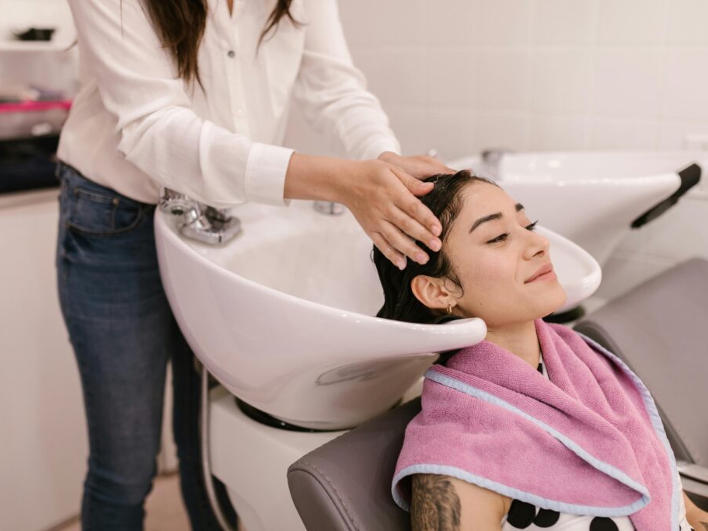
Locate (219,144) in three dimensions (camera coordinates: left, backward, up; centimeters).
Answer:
(20, -103, 18)

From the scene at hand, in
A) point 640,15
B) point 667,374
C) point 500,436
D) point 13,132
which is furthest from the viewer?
point 13,132

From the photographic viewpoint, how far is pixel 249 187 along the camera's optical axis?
1.03 meters

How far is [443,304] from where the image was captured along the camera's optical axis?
952 millimetres

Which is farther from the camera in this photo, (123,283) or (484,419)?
(123,283)

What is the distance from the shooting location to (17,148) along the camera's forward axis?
75.8 inches

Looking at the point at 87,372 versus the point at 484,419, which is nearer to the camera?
the point at 484,419

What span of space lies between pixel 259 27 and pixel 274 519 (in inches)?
33.7

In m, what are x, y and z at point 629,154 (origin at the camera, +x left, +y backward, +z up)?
(-0.65, -1.63, 0.26)

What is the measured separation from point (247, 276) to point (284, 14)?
466 millimetres

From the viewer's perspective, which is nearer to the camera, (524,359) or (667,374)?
(524,359)

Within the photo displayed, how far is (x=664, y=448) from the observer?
1020mm

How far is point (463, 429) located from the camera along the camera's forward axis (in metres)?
0.87

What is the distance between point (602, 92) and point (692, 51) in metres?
0.22

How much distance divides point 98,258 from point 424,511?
77 centimetres

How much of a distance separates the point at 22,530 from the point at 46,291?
692 millimetres

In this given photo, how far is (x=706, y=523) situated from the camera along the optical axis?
1031 mm

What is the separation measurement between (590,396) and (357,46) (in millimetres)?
1474

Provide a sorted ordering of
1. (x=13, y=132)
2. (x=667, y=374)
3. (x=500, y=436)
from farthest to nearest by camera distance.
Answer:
(x=13, y=132) → (x=667, y=374) → (x=500, y=436)

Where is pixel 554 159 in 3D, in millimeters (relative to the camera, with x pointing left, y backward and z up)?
(-507, -1742, 267)

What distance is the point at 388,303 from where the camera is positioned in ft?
3.43

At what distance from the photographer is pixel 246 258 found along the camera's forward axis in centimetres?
119

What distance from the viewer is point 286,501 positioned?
3.76 feet
